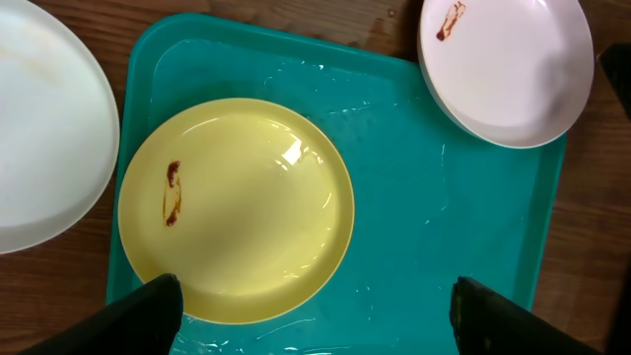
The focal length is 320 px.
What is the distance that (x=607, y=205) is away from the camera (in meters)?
0.374

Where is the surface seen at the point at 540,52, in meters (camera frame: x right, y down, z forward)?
(0.230, -0.129, 0.325)

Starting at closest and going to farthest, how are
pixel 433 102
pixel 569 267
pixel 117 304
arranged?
1. pixel 117 304
2. pixel 433 102
3. pixel 569 267

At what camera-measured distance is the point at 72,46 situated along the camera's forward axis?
230 millimetres

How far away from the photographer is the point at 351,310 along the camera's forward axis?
315mm

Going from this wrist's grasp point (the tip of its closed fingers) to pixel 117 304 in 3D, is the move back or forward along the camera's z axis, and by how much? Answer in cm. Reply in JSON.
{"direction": "back", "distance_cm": 2.3}

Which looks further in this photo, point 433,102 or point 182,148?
point 433,102

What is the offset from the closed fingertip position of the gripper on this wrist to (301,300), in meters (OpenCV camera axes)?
(-0.013, 0.075, 0.190)

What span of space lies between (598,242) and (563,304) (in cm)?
8.5

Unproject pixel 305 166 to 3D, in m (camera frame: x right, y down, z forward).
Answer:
(-0.010, -0.011, 0.286)

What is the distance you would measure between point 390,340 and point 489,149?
22.2 cm

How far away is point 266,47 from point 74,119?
0.160 m

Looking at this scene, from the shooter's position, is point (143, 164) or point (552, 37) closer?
point (143, 164)

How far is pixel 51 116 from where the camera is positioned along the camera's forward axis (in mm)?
241

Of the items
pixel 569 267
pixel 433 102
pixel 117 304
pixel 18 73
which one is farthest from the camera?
pixel 569 267

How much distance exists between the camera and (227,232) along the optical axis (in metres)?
0.279

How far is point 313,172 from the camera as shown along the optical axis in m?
0.289

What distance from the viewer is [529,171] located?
1.126 feet

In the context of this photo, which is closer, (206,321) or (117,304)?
(117,304)

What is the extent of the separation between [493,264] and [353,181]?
0.187 metres

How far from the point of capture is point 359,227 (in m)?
0.308

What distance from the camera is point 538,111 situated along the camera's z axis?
1.061ft

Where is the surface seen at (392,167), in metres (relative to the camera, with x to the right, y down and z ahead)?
(0.073, -0.011, 0.309)

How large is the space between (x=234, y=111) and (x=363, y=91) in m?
0.118

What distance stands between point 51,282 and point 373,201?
28.0 centimetres

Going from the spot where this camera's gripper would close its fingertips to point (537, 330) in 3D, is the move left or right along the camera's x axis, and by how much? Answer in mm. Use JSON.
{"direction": "right", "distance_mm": 45}

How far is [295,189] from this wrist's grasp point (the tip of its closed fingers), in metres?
0.194
